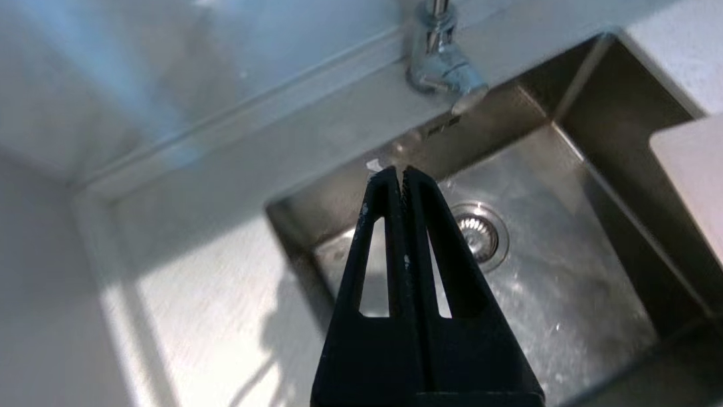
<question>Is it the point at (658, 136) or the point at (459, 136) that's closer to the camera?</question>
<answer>The point at (658, 136)</answer>
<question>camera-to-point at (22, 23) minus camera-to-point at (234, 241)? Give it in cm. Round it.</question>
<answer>Approximately -19 cm</answer>
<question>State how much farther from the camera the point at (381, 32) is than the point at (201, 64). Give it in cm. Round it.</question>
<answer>Approximately 9 cm</answer>
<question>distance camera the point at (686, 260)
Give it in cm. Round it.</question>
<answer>Approximately 63 cm</answer>
